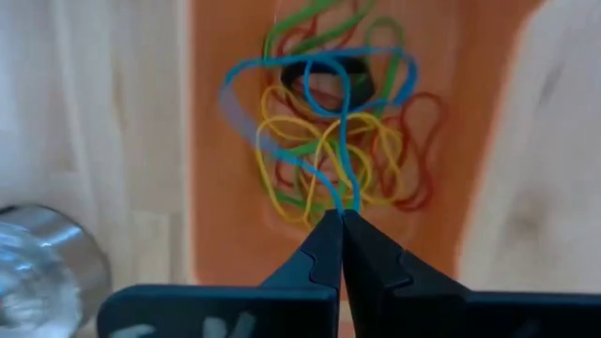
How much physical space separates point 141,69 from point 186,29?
46 millimetres

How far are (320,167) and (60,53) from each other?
0.21 meters

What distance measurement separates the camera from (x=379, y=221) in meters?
0.21

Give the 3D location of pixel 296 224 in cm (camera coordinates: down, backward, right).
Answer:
(3.9, -22.6, -0.5)

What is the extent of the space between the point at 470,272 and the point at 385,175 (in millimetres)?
97

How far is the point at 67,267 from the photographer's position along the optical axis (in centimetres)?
24.2

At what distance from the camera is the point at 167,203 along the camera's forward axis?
24.1cm

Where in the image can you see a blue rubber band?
(284,61)

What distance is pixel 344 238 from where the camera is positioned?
0.09 m

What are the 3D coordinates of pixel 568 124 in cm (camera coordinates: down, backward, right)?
(-2.9, -18.4, 16.2)

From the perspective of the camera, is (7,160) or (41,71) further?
(7,160)

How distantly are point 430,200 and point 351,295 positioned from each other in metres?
0.14

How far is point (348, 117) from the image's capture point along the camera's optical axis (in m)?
0.19

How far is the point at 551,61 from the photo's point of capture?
0.579ft

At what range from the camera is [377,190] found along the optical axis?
0.21 m

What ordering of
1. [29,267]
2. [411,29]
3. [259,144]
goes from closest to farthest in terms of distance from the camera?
[411,29] → [259,144] → [29,267]

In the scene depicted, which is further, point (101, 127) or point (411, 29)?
point (101, 127)

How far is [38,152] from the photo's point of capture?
0.25m
